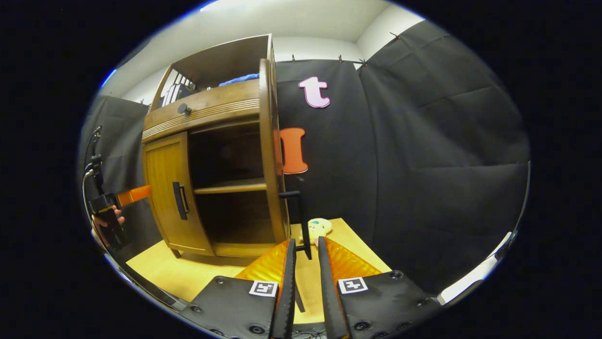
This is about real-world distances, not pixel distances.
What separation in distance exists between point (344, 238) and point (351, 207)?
0.40 metres

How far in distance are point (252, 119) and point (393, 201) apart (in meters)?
1.02

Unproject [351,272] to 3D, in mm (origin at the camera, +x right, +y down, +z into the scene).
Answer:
(32, 74, 73)

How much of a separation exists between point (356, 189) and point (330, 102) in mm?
729

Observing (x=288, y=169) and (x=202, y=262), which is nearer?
(x=202, y=262)

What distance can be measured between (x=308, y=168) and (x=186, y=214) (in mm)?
776

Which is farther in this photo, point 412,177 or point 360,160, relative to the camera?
point 360,160

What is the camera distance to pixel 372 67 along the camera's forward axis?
2.982 feet

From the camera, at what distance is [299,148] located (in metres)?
0.99

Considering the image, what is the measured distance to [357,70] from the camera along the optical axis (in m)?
1.03

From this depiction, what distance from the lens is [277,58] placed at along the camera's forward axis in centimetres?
101.6

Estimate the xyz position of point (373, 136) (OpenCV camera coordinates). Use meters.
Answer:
(0.528, -0.275, 1.013)

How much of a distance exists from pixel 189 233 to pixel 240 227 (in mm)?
436

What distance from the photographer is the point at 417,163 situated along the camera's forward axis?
72.6 centimetres

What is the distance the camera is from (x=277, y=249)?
0.375 ft

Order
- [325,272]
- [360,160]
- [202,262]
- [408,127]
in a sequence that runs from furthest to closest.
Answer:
[360,160], [408,127], [202,262], [325,272]

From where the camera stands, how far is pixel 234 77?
68.0 cm

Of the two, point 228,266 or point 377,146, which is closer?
point 228,266

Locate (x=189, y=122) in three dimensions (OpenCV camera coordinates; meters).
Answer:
(-0.359, -0.174, 0.378)

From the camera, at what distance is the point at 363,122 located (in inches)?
39.82

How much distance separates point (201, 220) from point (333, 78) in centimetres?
133.6

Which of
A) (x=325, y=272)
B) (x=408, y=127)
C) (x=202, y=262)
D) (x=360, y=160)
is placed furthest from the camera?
(x=360, y=160)

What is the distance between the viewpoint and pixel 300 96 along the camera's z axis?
3.278 ft
